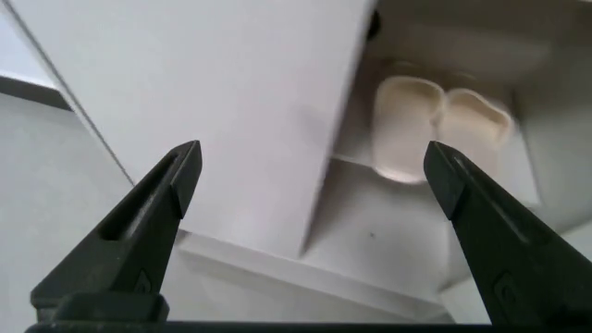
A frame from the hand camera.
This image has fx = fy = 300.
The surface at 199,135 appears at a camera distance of 31.5 cm.
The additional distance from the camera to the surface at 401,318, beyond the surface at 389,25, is 18.1 cm.
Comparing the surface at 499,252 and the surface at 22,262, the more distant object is the surface at 22,262.
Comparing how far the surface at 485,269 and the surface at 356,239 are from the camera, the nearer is the surface at 485,269.
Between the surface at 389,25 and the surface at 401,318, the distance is 57.2 cm.
